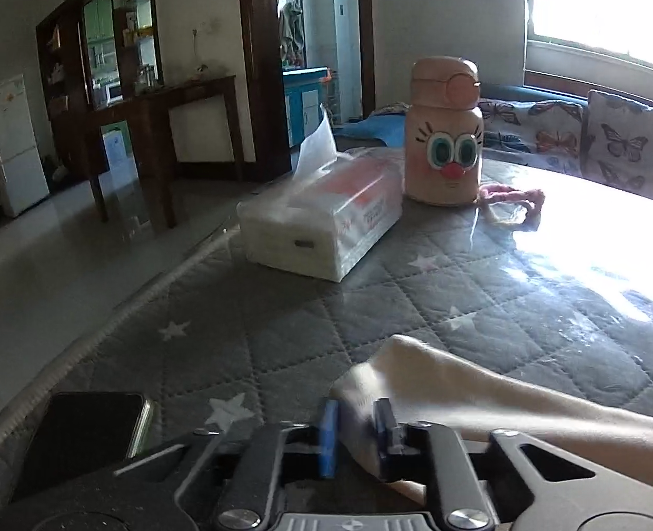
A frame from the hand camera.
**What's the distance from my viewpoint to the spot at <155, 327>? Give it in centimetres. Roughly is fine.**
Roughly 25 centimetres from the viewpoint.

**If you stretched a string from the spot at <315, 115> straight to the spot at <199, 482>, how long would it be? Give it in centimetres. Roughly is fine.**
I get 351 centimetres.

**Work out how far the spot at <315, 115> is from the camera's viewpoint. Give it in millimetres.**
Roughly 3295 millimetres from the viewpoint.

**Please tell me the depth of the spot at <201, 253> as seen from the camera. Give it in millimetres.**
Maybe 332 millimetres.

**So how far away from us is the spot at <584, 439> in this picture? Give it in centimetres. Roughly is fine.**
Looks like 13 centimetres.

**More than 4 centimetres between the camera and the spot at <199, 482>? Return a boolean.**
true

